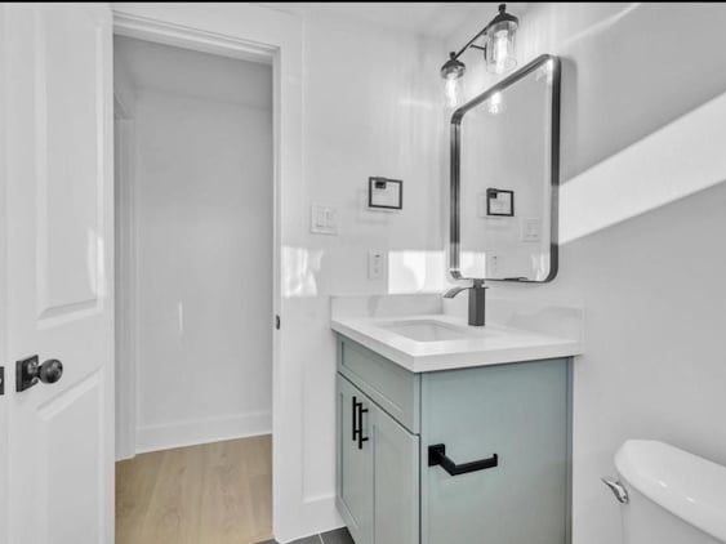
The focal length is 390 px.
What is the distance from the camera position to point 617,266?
3.09 feet

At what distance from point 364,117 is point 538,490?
1.31 metres

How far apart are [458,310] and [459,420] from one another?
66 cm

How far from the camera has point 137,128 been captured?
22.7 inches

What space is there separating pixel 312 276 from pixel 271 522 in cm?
97

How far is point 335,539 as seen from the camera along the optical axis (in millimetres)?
1397

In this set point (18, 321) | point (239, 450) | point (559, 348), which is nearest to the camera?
point (18, 321)

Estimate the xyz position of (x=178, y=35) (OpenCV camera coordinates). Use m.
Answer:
(-0.16, -0.20, 0.33)

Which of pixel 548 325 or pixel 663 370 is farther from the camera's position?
pixel 548 325

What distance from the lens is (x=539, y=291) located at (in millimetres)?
1177

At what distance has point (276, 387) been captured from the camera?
55.3 inches

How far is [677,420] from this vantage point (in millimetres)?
812

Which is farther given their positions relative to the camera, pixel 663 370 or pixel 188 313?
pixel 188 313

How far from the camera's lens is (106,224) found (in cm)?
44

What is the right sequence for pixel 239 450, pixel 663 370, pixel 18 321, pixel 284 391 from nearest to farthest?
pixel 18 321, pixel 663 370, pixel 284 391, pixel 239 450

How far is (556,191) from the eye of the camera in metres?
1.10

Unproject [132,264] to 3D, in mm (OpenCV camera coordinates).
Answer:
(-925, -28, 1543)

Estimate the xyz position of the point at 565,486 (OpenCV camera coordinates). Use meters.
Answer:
(0.55, 0.58, 1.05)

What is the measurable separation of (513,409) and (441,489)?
0.27m

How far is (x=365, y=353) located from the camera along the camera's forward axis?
1193 mm

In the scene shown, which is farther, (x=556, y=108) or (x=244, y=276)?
(x=244, y=276)

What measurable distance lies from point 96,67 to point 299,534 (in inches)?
60.9

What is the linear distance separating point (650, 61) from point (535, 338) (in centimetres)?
70
